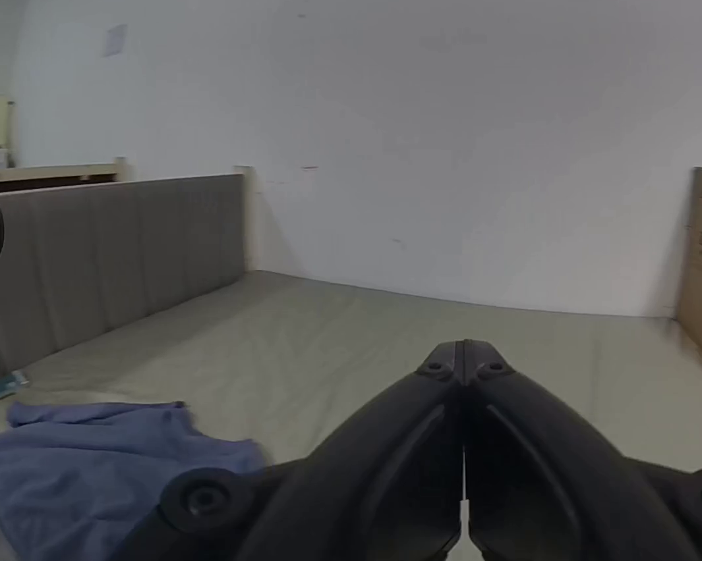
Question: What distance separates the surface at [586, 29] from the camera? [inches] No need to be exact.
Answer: 29

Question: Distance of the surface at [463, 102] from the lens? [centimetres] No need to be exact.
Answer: 98

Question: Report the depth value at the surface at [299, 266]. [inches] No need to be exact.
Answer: 54

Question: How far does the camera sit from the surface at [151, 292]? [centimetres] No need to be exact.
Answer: 101

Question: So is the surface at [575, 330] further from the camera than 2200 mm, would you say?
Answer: no

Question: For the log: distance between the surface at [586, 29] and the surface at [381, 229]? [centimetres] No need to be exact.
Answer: 91

